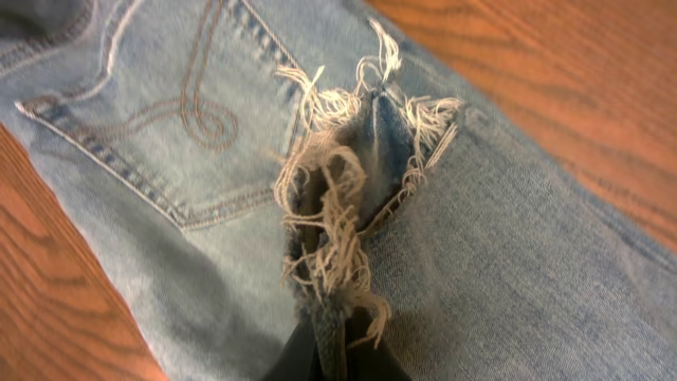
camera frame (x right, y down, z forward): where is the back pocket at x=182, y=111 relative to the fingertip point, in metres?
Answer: [-0.088, -0.080, 0.103]
